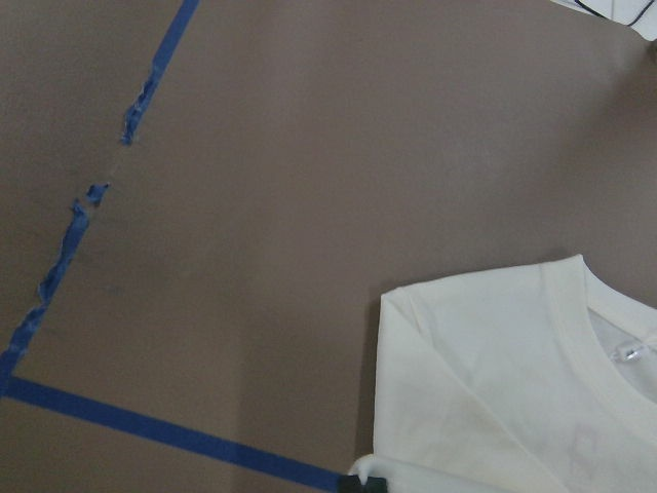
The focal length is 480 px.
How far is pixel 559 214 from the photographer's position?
1.115ft

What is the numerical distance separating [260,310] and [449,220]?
13.9cm

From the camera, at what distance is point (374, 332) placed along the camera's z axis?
0.932ft

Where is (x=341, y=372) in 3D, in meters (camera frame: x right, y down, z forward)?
(0.007, 0.070, 0.273)

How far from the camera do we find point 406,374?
27.9cm

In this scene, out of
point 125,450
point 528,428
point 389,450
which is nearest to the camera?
point 125,450

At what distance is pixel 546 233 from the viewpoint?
0.332 metres

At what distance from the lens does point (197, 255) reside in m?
0.277

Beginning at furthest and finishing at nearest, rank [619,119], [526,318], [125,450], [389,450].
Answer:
[619,119] → [526,318] → [389,450] → [125,450]

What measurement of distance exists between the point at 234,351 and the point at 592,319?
235 millimetres

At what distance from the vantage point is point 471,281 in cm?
30.8

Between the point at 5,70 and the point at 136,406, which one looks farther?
the point at 5,70

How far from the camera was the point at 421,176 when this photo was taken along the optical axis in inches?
12.81

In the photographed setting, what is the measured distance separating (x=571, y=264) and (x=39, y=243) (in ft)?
1.087

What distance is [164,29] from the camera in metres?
0.318

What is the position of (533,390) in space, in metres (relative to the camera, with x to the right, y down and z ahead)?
(0.125, 0.087, 0.293)

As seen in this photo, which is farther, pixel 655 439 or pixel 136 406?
pixel 655 439

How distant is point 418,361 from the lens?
0.283 metres

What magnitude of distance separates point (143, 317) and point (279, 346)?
0.076 m

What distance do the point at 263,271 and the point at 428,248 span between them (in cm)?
10.8

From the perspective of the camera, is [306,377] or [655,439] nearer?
[306,377]

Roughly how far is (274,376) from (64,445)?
108 mm

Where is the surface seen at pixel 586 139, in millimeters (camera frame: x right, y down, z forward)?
(198, -85, 367)
